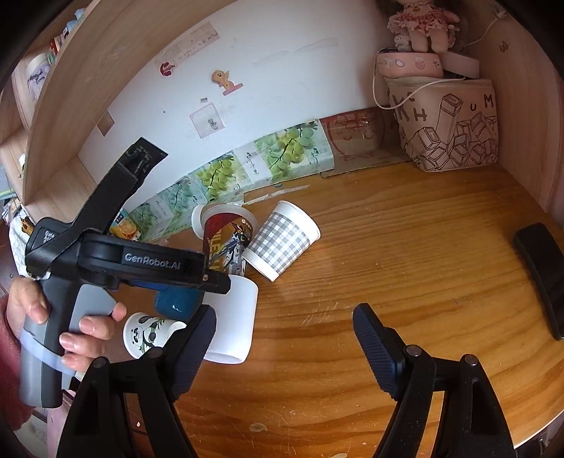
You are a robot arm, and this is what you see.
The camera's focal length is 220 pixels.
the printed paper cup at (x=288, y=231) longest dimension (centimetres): 8.7
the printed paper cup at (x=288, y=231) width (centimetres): 5.7
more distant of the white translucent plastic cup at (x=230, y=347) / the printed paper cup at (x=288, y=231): printed paper cup
